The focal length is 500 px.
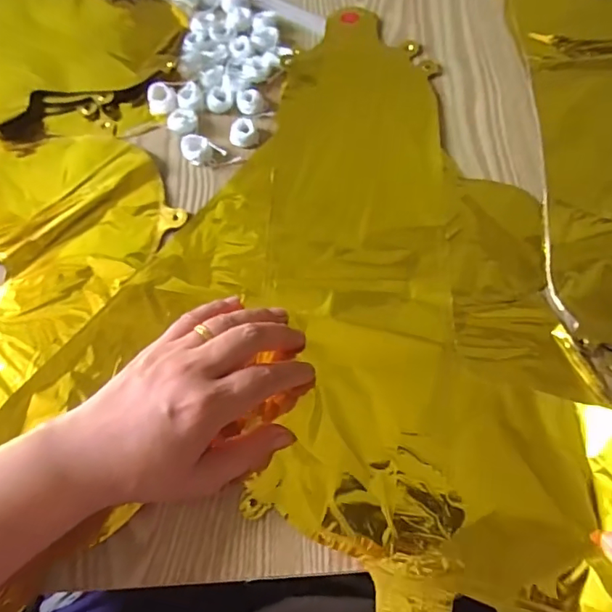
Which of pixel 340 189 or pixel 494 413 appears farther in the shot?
pixel 340 189

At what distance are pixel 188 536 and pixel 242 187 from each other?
0.782ft

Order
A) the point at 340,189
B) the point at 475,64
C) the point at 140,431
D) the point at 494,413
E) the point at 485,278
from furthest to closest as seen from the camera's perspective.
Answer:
the point at 475,64 > the point at 340,189 > the point at 485,278 > the point at 494,413 > the point at 140,431

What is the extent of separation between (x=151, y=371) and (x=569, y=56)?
0.397m

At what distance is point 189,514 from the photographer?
0.292 meters

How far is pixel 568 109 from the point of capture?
38.4 cm

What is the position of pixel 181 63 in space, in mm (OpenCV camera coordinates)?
(-100, -195, 402)

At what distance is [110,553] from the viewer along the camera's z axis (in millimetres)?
288

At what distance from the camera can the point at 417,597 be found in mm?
270

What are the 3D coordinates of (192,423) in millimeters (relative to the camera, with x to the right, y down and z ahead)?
(-58, 61, 257)

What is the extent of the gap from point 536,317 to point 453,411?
0.085 m

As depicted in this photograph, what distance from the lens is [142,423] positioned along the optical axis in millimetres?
257

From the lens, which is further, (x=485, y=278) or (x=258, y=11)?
(x=258, y=11)

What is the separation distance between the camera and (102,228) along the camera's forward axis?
363 mm

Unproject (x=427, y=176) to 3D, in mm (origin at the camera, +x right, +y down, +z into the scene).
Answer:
(88, -94, 363)

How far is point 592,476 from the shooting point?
26.9 cm

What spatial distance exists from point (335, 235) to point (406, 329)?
85 mm

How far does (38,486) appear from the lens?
244mm

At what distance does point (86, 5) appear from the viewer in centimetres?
44.5

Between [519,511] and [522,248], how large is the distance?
0.169m

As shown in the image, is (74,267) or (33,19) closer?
(74,267)

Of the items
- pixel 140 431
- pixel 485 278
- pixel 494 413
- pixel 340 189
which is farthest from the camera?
pixel 340 189

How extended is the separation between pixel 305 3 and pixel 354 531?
42.4cm
